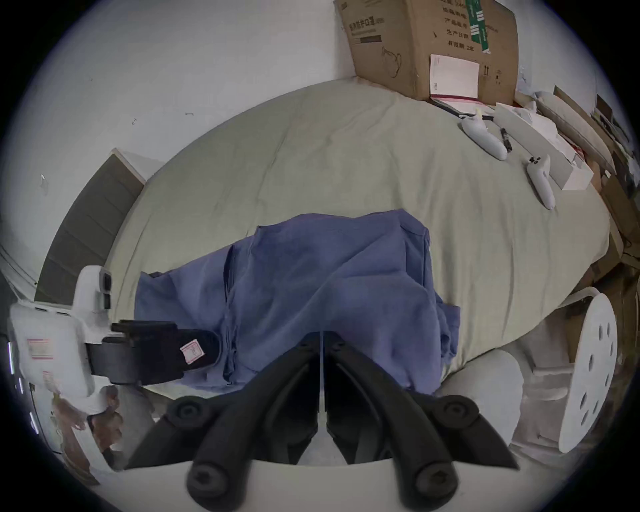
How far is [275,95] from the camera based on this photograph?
2.448ft

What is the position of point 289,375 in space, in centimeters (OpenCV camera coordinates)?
(-1.2, 4.8, 6.7)

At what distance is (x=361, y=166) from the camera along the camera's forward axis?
269 millimetres

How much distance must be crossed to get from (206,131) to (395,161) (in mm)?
1108

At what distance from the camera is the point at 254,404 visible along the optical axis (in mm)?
48

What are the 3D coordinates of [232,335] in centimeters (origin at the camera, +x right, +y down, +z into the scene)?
(-9.9, 9.0, 18.9)

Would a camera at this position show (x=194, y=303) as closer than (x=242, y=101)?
Yes

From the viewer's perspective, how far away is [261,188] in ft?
1.002

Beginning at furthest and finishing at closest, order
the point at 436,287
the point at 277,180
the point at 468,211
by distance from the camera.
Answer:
the point at 277,180
the point at 468,211
the point at 436,287

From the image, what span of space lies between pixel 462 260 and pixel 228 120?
1.162 m

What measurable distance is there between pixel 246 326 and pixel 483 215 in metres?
0.317

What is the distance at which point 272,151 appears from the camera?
370 mm

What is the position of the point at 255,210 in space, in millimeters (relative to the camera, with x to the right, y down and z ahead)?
(-101, -73, 281)

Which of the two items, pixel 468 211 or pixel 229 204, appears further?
pixel 229 204

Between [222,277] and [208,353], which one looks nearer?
[208,353]

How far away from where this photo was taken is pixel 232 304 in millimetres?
205

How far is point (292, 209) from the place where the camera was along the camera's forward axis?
26.0cm

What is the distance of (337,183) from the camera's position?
0.262 meters

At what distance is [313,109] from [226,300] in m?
0.564

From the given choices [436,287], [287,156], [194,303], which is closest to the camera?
[436,287]

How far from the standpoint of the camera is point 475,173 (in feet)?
0.699

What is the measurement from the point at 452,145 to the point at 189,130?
48.86 inches

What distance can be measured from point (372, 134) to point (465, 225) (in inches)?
9.87
